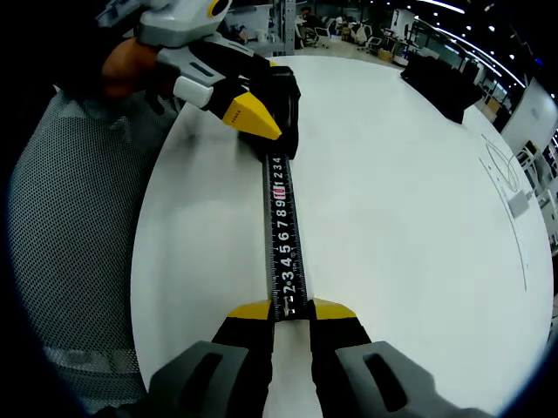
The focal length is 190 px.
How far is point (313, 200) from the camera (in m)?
0.16
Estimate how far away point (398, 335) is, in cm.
10.4
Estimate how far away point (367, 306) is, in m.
0.12
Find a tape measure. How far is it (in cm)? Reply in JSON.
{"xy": [289, 298], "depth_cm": 11.2}
